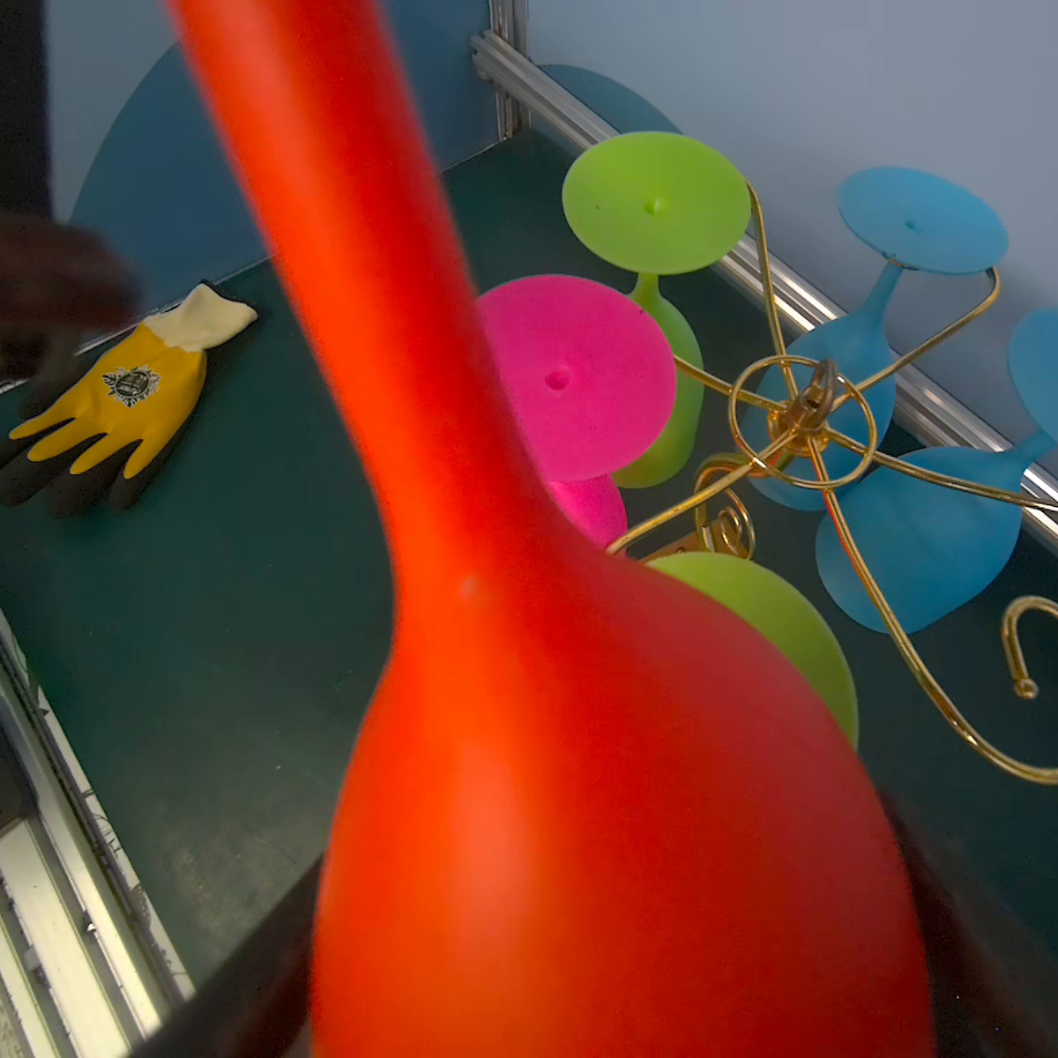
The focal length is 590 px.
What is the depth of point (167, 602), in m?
0.490
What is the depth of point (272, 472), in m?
0.549
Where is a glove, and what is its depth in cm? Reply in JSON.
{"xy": [94, 446], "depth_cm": 51.6}
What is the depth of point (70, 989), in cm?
37.9
